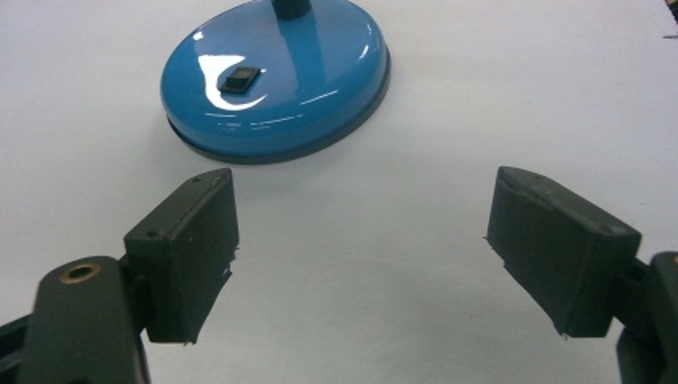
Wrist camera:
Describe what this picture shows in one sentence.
Two black gripper fingers are spread open over a white surface, with a glossy blue round base that has a small black switch and a dark post behind them.
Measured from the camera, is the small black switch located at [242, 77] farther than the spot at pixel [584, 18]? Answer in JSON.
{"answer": false}
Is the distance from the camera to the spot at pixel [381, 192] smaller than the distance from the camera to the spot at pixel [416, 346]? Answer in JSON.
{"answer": false}
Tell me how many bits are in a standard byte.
Eight bits
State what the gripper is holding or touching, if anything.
Nothing, it is empty
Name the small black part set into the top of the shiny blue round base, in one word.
Switch
